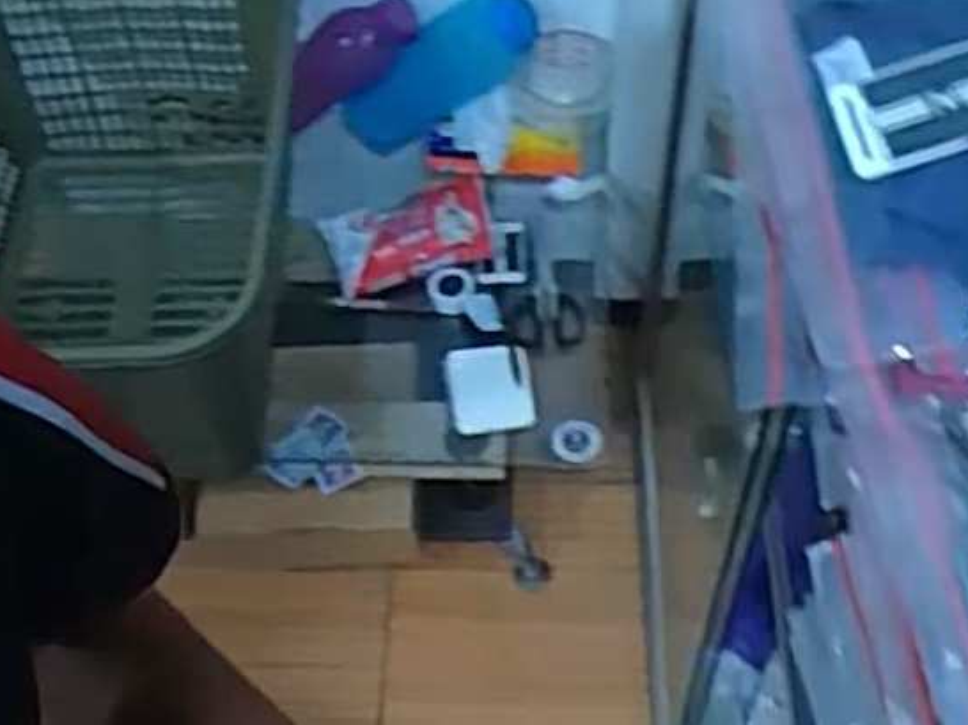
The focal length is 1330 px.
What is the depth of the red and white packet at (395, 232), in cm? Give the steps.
Opposite edges: (331, 259), (489, 211)
Real span ≈ 18.7 cm
Span in the image = √((489 − 331)² + (259 − 211)²) = 165 px
Distance from the camera = focal length × real span ÷ span in the image = 1330 × 18.7 ÷ 165 = 150.7 cm
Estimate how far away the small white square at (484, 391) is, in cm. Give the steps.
Opposite edges: (483, 346), (496, 433)
Real span ≈ 9.4 cm
Span in the image = √((496 − 483)² + (433 − 346)²) = 88 px
Distance from the camera = focal length × real span ÷ span in the image = 1330 × 9.4 ÷ 88 = 142.1 cm
